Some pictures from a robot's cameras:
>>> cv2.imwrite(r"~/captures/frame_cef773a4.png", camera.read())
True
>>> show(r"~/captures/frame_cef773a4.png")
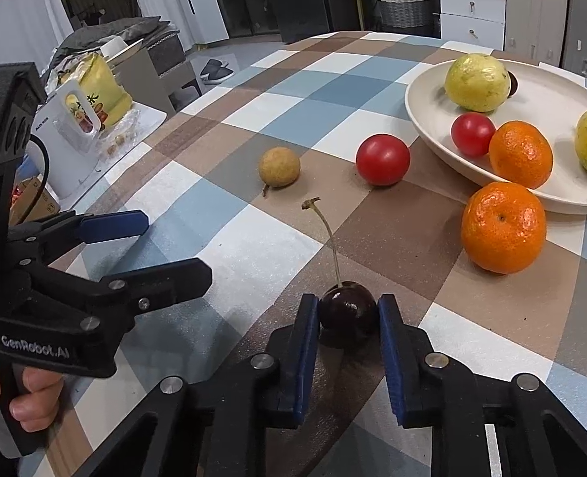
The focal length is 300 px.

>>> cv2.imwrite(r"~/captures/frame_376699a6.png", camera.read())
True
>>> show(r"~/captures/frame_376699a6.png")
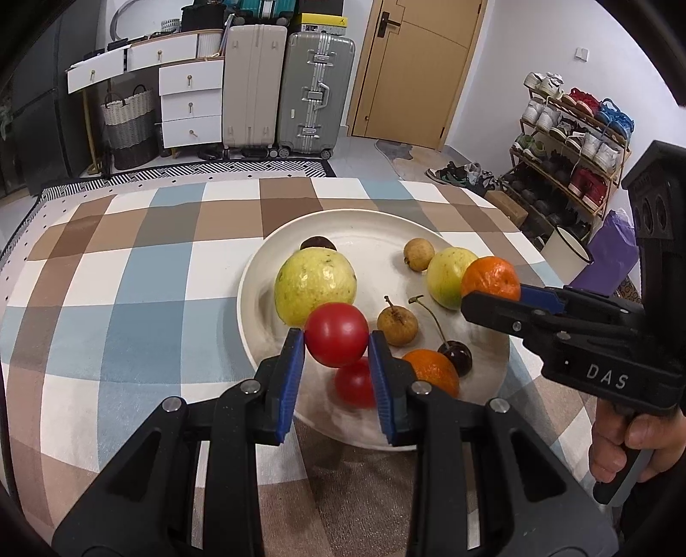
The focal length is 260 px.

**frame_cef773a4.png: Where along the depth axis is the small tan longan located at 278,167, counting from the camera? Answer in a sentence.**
Seen from the camera, the small tan longan located at 278,167 lies at a depth of 18.4 centimeters.

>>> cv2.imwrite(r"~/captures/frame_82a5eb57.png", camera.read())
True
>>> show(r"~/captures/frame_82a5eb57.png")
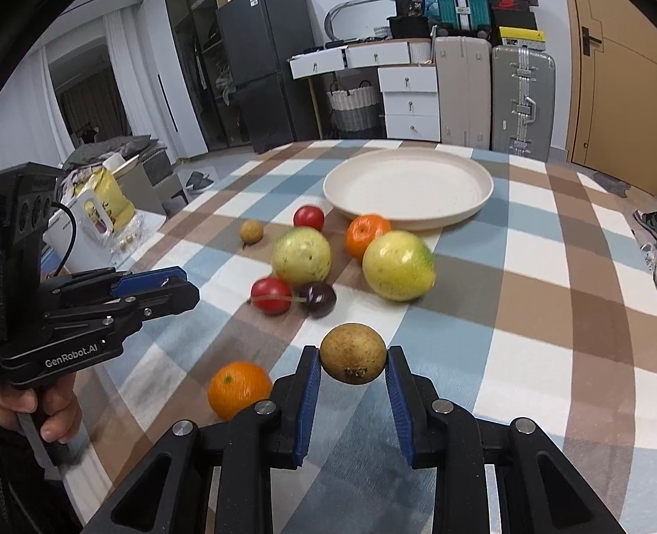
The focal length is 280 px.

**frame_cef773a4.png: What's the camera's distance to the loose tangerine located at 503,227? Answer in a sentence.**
The camera sees the loose tangerine located at 503,227 at a depth of 10.1 centimeters.

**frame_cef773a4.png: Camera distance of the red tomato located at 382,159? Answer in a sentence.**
From the lens, the red tomato located at 382,159 is about 15.7 centimeters away.

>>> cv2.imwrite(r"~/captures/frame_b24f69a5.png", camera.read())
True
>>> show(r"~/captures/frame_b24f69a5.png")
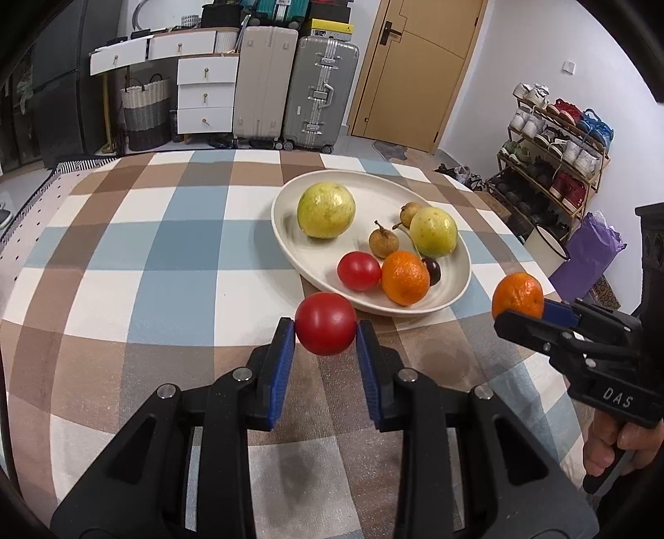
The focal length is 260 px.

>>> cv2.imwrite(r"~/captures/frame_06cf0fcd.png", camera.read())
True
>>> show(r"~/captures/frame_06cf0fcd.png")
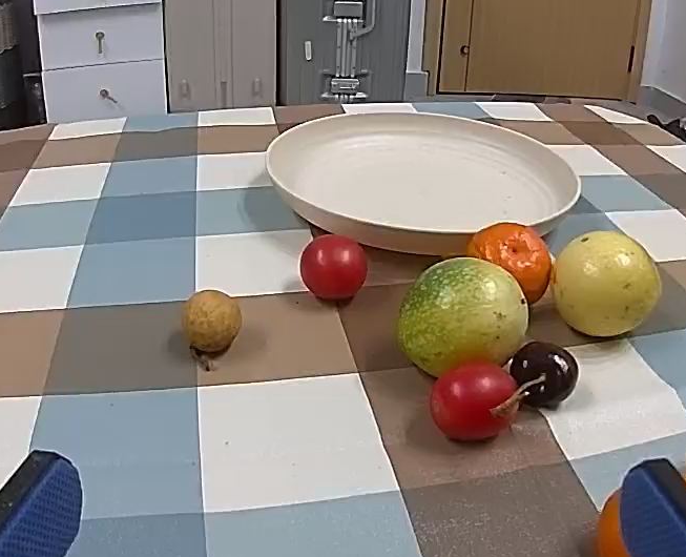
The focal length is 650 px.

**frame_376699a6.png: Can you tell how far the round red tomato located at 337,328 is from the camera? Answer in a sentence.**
The z-distance from the camera to the round red tomato located at 337,328 is 11.3 centimeters.

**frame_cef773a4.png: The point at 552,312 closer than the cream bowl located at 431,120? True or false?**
true

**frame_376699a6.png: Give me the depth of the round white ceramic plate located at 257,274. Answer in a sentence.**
From the lens, the round white ceramic plate located at 257,274 is about 17.2 centimeters away.

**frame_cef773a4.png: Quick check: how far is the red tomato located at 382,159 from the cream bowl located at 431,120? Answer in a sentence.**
The vector from the red tomato located at 382,159 to the cream bowl located at 431,120 has a length of 7.8 centimeters.

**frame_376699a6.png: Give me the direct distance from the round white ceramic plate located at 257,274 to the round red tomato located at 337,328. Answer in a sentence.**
The actual distance between the round white ceramic plate located at 257,274 and the round red tomato located at 337,328 is close to 8.3 centimeters.

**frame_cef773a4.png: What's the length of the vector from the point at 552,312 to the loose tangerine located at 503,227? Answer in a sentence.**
A straight line from the point at 552,312 to the loose tangerine located at 503,227 would be 5.2 centimeters long.

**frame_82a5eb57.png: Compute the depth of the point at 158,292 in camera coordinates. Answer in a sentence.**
The point at 158,292 lies at roughly 15.1 centimeters from the camera.

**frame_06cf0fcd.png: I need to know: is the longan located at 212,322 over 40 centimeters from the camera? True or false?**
false

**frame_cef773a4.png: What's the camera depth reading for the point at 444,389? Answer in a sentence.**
The distance from the camera to the point at 444,389 is 6.0 centimeters.

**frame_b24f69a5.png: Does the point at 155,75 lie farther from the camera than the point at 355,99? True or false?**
false

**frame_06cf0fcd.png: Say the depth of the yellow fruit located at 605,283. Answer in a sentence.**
The camera depth at the yellow fruit located at 605,283 is 25.9 centimeters.

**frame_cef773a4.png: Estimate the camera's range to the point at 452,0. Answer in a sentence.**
The camera sees the point at 452,0 at a depth of 97.3 centimeters.

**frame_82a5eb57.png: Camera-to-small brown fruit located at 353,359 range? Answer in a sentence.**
The small brown fruit located at 353,359 appears at a camera distance of 10.5 centimeters.

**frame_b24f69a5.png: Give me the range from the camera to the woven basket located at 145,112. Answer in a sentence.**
The z-distance from the camera to the woven basket located at 145,112 is 102.8 centimeters.

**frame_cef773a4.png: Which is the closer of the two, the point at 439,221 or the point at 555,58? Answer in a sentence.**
Comparing how far the point at 439,221 and the point at 555,58 are from the camera, the nearer is the point at 439,221.

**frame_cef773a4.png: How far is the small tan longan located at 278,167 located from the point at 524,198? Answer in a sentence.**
The vector from the small tan longan located at 278,167 to the point at 524,198 has a length of 13.8 centimeters.

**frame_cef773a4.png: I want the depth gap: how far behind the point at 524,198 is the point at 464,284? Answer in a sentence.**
The range offset of the point at 464,284 beyond the point at 524,198 is 2.5 centimeters.

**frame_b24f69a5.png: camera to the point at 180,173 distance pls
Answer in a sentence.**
Along the camera's viewing axis, the point at 180,173 is 27.2 centimeters out.

